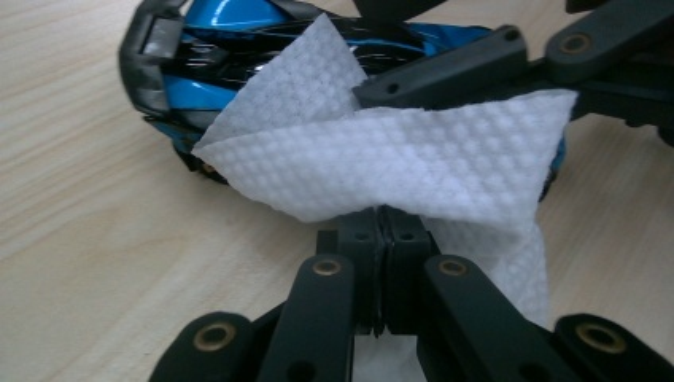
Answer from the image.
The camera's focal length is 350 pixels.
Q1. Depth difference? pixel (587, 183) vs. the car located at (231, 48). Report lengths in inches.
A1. 1.4 inches

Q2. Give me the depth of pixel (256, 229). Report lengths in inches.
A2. 4.4 inches

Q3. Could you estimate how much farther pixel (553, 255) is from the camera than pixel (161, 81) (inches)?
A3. 1.2 inches

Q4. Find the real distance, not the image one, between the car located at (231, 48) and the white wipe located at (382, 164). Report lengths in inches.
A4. 2.7 inches

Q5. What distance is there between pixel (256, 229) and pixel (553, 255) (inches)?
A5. 4.2 inches

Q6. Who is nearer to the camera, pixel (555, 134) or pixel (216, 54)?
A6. pixel (555, 134)

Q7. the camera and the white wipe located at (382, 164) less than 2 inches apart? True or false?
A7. false

